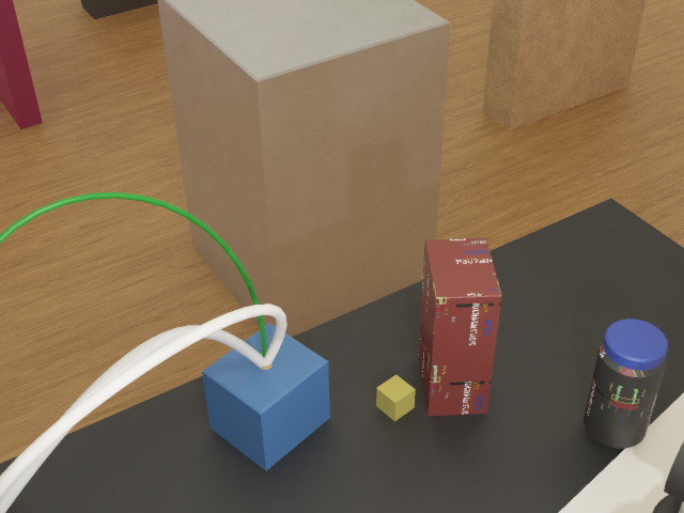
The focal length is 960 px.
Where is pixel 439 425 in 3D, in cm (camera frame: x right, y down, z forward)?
(10.1, 17.5, 99.0)

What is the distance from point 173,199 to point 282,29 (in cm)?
89.0

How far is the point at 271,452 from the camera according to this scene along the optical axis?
938 millimetres

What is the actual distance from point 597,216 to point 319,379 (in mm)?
511

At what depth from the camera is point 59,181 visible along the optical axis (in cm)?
276.7

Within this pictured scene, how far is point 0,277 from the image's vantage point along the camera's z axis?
2.44m

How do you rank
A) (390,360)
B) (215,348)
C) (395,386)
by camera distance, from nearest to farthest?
(395,386) < (390,360) < (215,348)

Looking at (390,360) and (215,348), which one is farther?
(215,348)

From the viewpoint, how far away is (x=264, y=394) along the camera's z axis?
0.91 metres

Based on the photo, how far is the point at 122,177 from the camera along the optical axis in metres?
2.78

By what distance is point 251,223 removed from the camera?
2069 mm

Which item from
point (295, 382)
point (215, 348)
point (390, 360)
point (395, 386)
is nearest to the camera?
point (295, 382)

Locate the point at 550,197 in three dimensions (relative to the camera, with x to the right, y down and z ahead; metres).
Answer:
(0.585, -0.166, 2.679)

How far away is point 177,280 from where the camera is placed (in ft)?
7.94

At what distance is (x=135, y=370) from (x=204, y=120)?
1476mm

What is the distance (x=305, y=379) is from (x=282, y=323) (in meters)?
0.08

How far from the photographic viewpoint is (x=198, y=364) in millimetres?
2191

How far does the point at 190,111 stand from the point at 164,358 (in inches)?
60.27

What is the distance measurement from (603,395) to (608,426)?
0.123ft

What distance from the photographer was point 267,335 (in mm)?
972

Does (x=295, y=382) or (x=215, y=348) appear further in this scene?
(x=215, y=348)

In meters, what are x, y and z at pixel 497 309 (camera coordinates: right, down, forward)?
(0.147, 0.050, 0.908)
